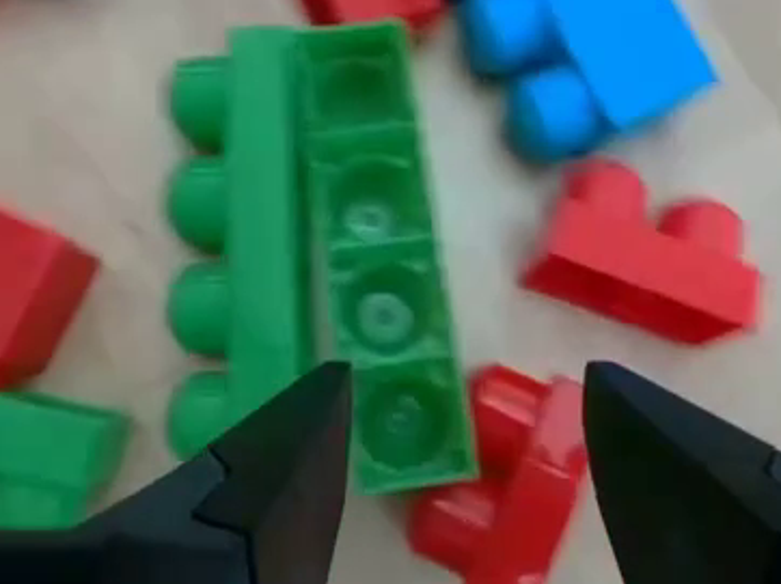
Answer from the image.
Would a leftward swipe starting at the long green brick at pixel (357, 253), as seen by the camera, head toward the long blue brick at pixel (570, 5)?
no

Which way would a fan aimed from the long green brick at pixel (357, 253) at the long blue brick at pixel (570, 5) push the air, left or right as seen by the camera?
right

